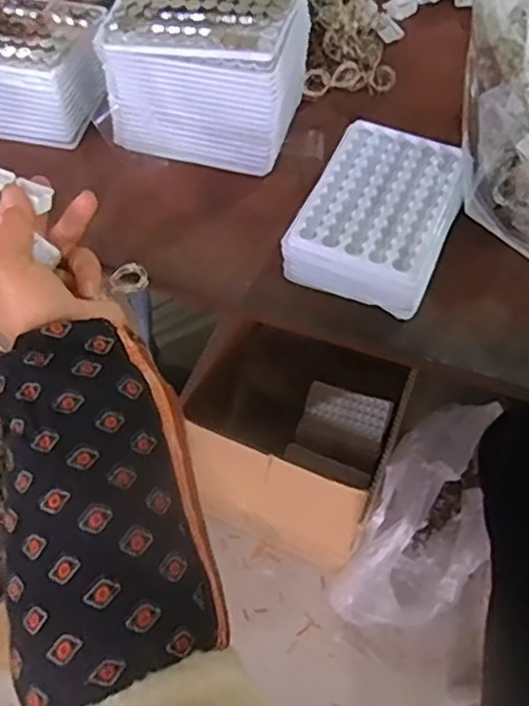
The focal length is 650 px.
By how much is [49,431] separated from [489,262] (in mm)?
295

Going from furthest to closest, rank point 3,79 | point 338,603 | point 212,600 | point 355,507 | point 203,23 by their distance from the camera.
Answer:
1. point 338,603
2. point 355,507
3. point 3,79
4. point 203,23
5. point 212,600

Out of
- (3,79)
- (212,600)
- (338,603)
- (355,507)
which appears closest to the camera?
(212,600)

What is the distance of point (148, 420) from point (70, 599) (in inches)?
3.76

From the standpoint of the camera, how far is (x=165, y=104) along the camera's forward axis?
47.0 centimetres

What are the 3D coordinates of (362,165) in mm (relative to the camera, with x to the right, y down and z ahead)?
(69, -132, 457)

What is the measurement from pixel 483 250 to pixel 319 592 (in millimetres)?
746

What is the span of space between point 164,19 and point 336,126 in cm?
16.5

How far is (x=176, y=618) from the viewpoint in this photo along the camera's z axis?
0.977 ft

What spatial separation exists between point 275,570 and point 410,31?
0.80 meters

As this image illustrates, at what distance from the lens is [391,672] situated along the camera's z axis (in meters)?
0.98

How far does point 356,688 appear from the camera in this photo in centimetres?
97.7

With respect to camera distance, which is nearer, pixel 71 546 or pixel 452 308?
pixel 71 546

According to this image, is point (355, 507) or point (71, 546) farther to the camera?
point (355, 507)

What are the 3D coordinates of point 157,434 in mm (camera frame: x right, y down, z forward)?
(-57, 43, 348)

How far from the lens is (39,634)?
0.29 meters

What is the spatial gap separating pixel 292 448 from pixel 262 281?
566 mm

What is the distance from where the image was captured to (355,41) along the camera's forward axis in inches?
21.17

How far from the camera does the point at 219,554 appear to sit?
107.2cm

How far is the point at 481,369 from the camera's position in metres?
0.41

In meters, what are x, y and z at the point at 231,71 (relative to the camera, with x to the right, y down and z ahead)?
(-0.022, -0.190, 0.433)

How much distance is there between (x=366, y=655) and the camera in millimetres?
995

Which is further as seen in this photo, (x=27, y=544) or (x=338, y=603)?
(x=338, y=603)
